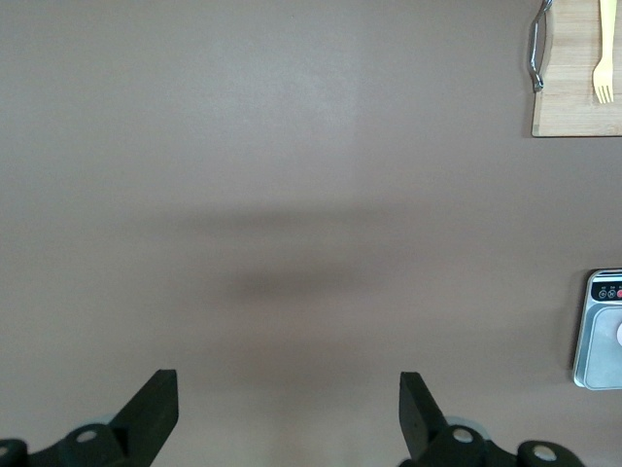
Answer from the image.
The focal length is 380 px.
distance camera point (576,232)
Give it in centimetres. 57.0 centimeters.
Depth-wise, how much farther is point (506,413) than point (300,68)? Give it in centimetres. 15.2 centimeters.
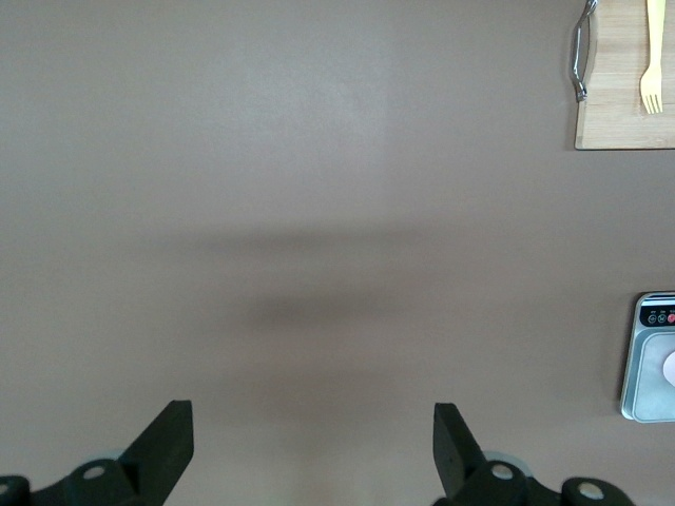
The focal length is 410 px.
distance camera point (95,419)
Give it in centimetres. 58.0 centimeters.
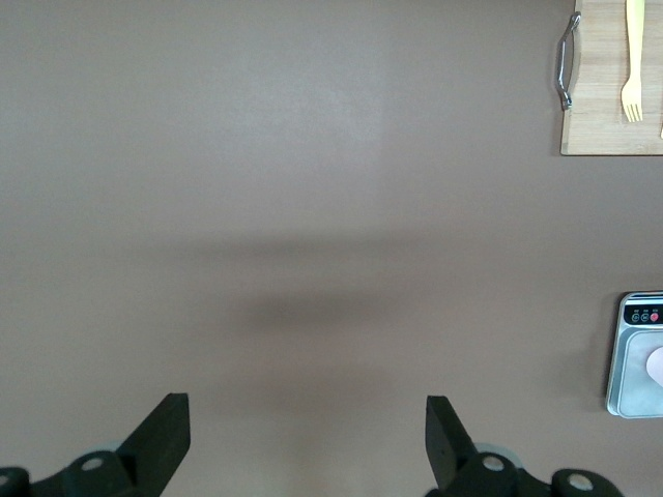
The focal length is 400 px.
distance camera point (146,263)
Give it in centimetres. 54.9 centimeters.
